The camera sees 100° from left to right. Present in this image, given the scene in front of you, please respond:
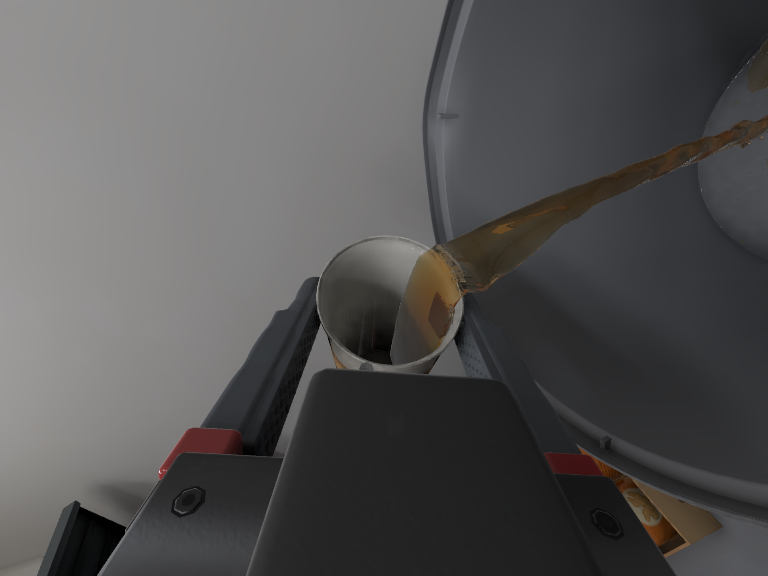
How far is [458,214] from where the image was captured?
0.269 m

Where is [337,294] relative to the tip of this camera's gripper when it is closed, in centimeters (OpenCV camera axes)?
(-2.6, -0.1, -0.4)

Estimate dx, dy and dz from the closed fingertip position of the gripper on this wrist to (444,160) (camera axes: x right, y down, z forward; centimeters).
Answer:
(4.7, -10.7, 9.1)

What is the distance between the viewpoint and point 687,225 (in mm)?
294

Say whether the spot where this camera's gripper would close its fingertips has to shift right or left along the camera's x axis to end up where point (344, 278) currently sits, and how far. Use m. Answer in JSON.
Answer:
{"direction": "left", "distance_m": 0.022}

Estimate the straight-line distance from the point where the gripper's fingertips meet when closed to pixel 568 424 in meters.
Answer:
0.122

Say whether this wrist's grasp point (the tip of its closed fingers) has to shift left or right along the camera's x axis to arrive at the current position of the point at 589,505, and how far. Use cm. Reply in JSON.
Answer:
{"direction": "right", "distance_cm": 3.3}

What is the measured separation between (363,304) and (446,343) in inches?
3.02

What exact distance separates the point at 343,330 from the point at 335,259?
0.159 ft

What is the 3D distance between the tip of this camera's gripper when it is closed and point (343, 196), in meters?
0.574

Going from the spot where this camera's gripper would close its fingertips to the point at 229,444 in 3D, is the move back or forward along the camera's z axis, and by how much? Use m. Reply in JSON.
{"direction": "back", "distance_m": 0.099}

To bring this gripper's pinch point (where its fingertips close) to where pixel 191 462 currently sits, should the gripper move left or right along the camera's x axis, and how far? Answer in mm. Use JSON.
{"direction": "left", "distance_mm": 36}

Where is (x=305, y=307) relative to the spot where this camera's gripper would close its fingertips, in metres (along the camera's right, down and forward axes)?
(-0.034, 0.003, -0.035)

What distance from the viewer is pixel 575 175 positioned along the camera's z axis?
0.283 meters

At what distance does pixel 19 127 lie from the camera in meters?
0.477

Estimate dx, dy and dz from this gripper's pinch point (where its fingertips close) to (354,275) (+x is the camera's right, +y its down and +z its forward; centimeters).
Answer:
(-1.8, -1.1, 0.4)

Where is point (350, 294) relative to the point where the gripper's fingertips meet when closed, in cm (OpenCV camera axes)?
(-2.0, -0.1, 0.9)

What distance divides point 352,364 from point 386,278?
0.066m

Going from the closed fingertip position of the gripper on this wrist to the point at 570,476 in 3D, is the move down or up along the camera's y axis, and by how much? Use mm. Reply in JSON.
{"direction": "down", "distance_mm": 30}

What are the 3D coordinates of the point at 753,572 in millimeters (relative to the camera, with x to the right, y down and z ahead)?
(371, 285, 323)
